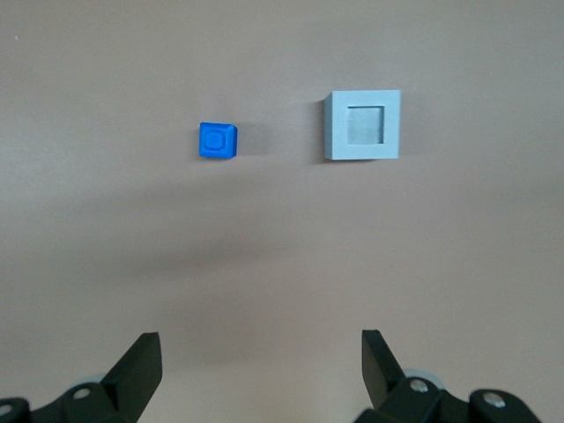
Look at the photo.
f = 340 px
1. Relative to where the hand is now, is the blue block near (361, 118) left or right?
right
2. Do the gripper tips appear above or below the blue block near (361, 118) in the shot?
below
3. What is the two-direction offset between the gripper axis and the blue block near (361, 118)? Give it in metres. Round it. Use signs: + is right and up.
(0.11, 0.14)
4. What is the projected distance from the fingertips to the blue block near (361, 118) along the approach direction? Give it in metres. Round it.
0.33
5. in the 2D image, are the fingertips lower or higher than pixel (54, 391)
higher
